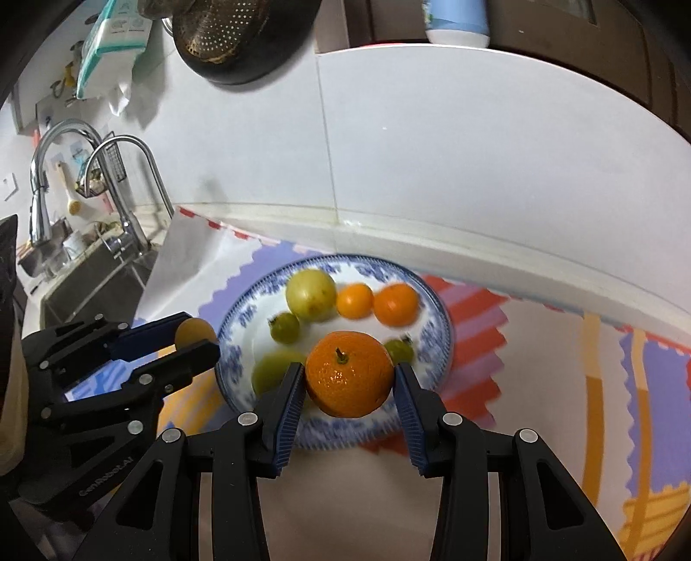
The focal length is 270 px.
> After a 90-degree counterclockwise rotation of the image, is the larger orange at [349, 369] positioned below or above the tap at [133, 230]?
above
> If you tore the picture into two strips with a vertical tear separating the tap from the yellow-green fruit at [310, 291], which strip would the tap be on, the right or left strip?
left
